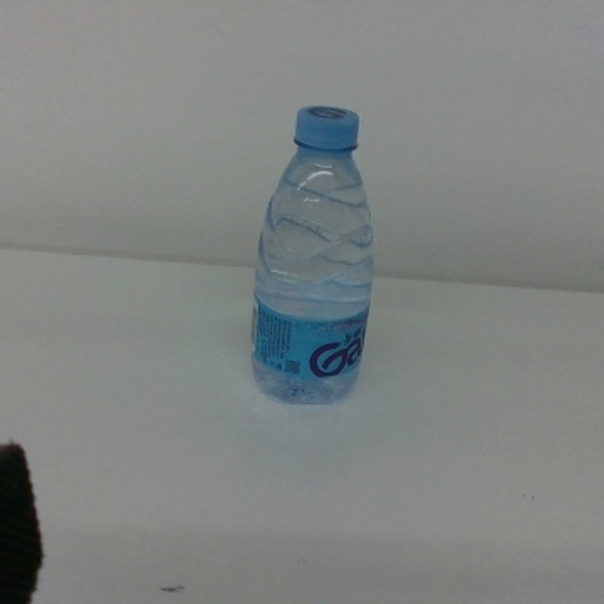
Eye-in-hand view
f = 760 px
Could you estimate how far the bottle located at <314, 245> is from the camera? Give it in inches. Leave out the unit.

15.1

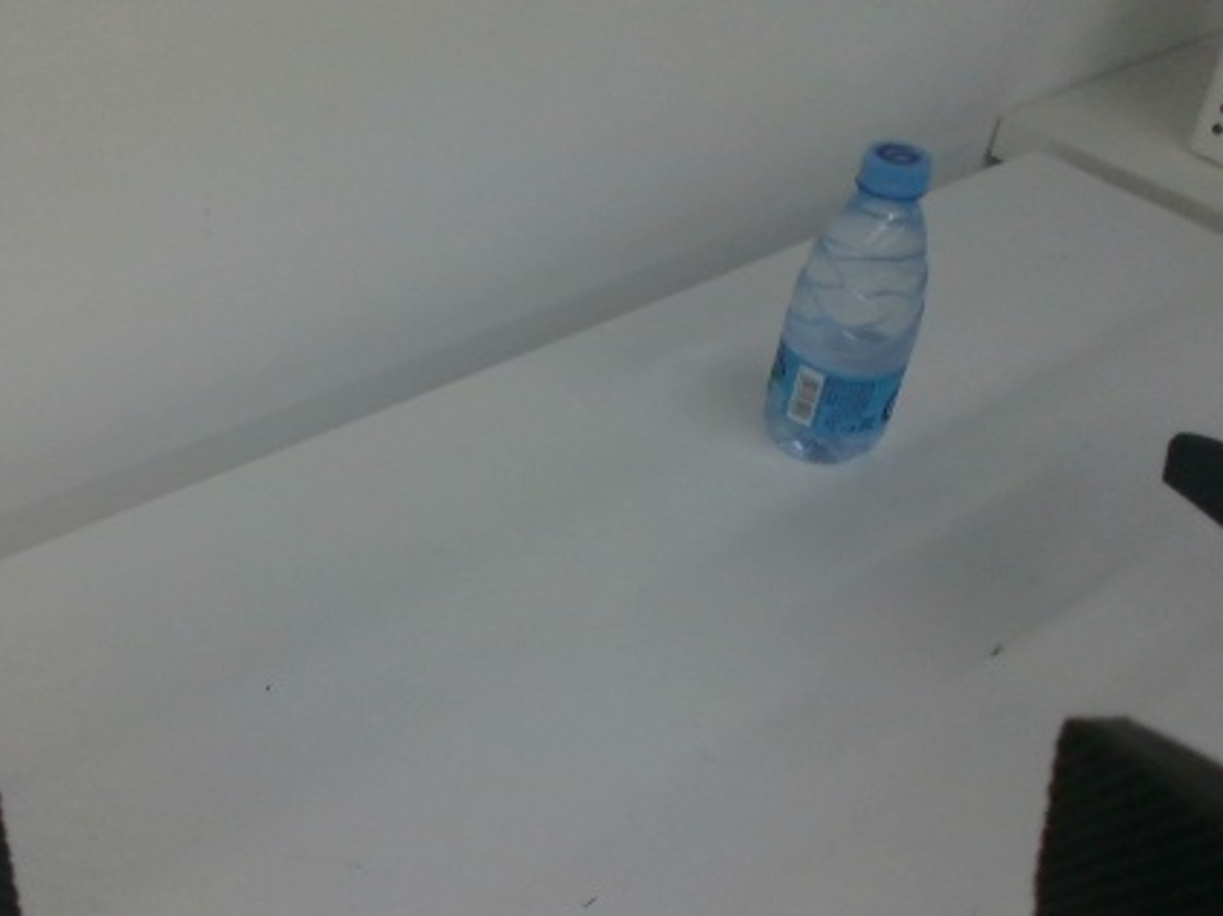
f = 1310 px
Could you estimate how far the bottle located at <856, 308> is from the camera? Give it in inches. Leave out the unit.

25.0

